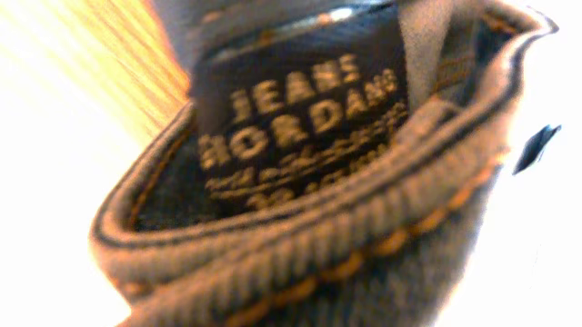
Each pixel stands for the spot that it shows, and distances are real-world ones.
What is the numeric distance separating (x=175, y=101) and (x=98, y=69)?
26 mm

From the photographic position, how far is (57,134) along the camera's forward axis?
10.2 centimetres

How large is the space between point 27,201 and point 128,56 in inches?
2.47

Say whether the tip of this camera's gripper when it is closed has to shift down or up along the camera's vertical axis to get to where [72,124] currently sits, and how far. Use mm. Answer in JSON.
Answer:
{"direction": "up", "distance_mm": 47}

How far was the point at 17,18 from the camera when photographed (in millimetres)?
90

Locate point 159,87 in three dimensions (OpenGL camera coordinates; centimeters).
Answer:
(-4.9, 2.8, -10.9)

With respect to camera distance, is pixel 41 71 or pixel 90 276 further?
pixel 90 276

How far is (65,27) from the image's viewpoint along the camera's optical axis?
0.311ft

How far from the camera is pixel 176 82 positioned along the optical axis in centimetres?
11.0

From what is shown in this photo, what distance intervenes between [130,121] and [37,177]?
3.7 cm

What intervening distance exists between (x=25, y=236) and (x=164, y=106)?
6.9 centimetres

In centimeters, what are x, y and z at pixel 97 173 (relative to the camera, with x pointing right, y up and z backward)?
(-7.3, -0.4, -10.9)

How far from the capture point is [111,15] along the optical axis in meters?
0.098

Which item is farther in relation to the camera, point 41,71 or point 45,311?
point 45,311

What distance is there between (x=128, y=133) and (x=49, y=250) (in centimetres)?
5.4

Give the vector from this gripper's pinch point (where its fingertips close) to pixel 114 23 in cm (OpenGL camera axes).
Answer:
(-5.9, 8.2, -0.4)

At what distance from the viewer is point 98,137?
10.6cm

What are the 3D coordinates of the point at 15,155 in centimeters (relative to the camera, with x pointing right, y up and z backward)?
(-9.4, 0.3, -9.9)

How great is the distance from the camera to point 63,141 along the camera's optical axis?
10.3 centimetres

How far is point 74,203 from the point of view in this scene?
10.9 cm

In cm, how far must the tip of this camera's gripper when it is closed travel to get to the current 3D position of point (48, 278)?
9.5

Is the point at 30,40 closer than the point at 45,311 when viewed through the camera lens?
Yes

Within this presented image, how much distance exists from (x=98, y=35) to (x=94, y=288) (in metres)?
0.098

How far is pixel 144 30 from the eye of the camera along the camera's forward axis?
0.336ft
